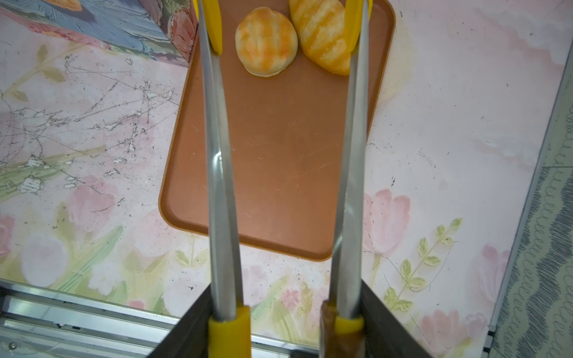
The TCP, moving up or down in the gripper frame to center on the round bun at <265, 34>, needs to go 12.2 centimetres up.
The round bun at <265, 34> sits 25.8 centimetres from the gripper's fingertips.
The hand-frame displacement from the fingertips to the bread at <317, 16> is 4.0 centimetres right, 14.1 centimetres up and 24.7 centimetres forward.
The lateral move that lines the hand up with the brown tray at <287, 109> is 0.3 centimetres right.
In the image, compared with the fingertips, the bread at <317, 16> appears higher.
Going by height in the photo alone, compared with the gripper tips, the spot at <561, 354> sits lower.
